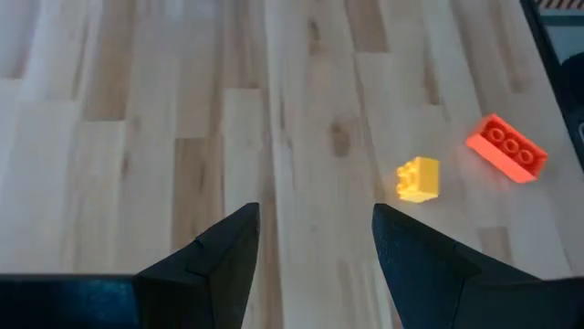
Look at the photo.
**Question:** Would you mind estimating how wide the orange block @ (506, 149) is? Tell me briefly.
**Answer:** Somewhere near 3.8 cm.

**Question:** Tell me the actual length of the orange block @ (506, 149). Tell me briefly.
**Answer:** Probably 6.8 cm.

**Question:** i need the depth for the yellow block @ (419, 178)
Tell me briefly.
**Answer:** I'd say 24.4 cm.

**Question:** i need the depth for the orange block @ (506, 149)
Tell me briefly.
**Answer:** Looks like 27.1 cm.

